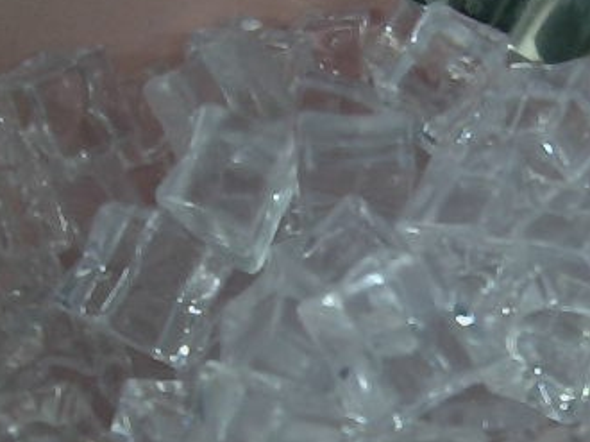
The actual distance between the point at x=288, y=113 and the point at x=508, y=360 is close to 7.9 cm.
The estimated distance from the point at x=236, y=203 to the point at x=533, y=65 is 7.2 cm.
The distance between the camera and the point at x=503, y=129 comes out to 18.0 cm.
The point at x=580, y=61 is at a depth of 18.0 cm.
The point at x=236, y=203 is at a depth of 17.6 cm.
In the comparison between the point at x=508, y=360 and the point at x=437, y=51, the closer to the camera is the point at x=508, y=360.
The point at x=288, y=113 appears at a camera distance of 19.4 cm.
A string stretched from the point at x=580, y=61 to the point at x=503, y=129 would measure 2.2 cm.
